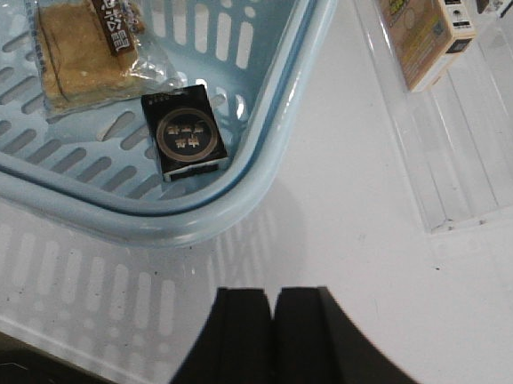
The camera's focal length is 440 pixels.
Scanning this photo from bottom to top, which do you reach first, the bread at <85, 49> or the tissue at <185, 132>?
The tissue
After rotating the frame by 180°, which direction from the bread at <85, 49>, right or left, would you look to find the tissue at <185, 132>?
Left
Trimming one side off the image so that the bread at <85, 49> stays in, which side goes, the right or left?
Right
